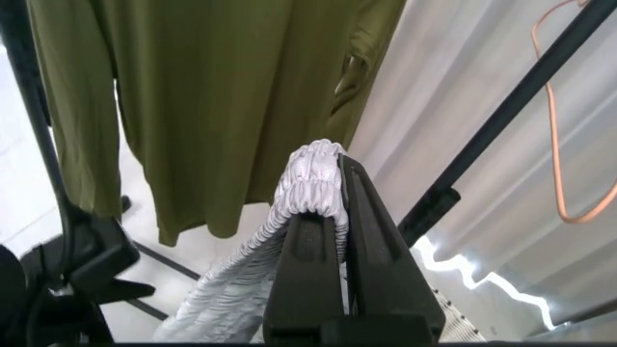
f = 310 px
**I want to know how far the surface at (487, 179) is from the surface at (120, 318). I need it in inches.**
Around 48.6 in, point to point.

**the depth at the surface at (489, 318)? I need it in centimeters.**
I'd say 123.4 cm.

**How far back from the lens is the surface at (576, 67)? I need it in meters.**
0.848 m from the camera.

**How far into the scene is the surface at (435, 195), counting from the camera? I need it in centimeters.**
Approximately 43.5 cm.

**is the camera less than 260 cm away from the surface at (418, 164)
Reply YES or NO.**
YES.

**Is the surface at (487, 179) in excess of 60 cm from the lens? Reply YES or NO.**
YES.

